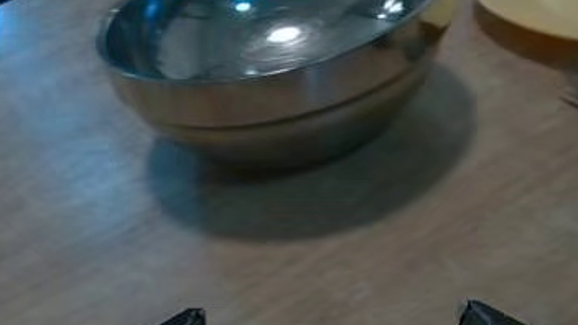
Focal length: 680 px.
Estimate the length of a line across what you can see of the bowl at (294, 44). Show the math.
Real span ≈ 14.7 cm
Edge pixels: (119, 95), (450, 0)
Apparent span = √((450 − 119)² + (95 − 0)²) = 344 px
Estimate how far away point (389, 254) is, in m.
0.263
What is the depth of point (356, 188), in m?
0.297
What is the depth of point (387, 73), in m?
0.274
